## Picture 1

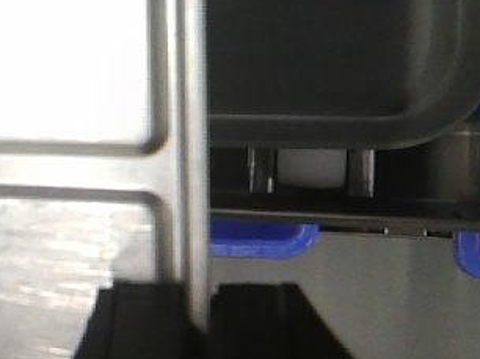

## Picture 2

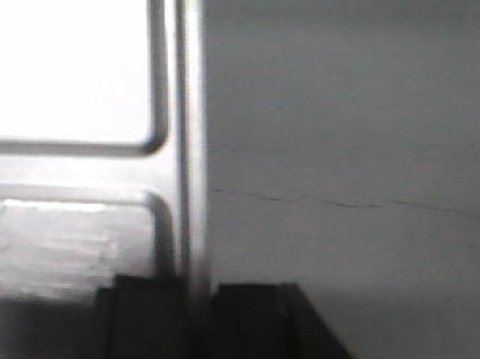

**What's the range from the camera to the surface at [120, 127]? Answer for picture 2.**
12.3 centimeters

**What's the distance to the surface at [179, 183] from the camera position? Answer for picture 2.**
12.1 centimeters

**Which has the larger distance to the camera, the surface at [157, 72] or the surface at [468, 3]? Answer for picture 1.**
the surface at [468, 3]

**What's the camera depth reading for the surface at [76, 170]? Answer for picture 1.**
12.9 centimeters

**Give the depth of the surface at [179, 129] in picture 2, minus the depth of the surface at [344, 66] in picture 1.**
-13.5 centimeters

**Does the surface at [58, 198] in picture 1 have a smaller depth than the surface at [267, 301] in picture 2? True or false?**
false

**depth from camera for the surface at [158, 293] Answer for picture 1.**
11.5 centimeters

